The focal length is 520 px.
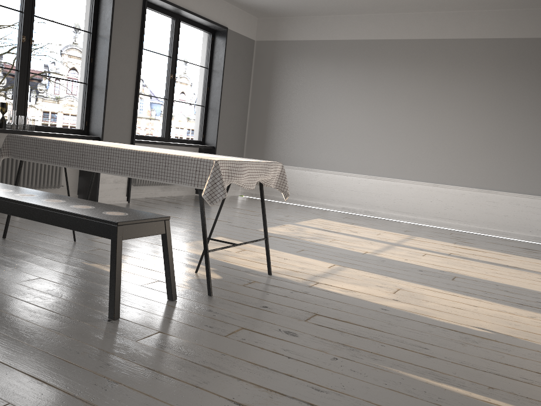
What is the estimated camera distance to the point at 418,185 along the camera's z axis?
743 centimetres

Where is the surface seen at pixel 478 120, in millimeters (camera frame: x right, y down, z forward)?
(2821, -1116, 7000)

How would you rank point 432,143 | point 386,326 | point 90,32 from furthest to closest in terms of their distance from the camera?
point 432,143
point 90,32
point 386,326

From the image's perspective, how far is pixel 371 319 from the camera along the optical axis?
2889mm

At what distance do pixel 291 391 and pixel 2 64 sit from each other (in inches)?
1625

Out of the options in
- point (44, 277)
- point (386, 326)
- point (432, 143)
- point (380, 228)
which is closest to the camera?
point (386, 326)

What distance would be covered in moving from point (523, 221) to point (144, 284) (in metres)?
5.47

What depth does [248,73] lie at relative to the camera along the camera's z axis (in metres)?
8.56

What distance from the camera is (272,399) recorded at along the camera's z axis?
6.19ft

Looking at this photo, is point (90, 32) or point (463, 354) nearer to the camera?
point (463, 354)

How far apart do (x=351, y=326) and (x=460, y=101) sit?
5286 mm

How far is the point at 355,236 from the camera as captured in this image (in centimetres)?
572

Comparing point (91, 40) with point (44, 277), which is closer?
point (44, 277)

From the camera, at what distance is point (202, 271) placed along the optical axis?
3.56 metres

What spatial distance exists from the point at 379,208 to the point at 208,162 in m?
5.20

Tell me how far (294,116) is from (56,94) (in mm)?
37909

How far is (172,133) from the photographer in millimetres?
54273

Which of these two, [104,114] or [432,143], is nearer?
[104,114]

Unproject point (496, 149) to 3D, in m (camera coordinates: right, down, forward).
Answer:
(3.02, -0.71, 6.91)

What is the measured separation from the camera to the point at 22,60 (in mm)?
5220

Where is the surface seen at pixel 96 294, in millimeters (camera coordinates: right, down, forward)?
(-939, 493, 2839)

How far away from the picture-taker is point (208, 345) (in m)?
2.31

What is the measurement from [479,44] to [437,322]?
5233 mm
